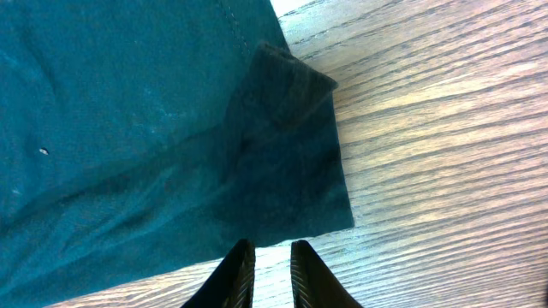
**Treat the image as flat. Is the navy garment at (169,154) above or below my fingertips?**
In the image, the navy garment at (169,154) is above the fingertips.

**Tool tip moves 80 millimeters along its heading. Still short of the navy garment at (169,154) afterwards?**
no

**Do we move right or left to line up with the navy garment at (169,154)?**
Confirmed: left.

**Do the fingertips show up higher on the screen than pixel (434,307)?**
Yes.

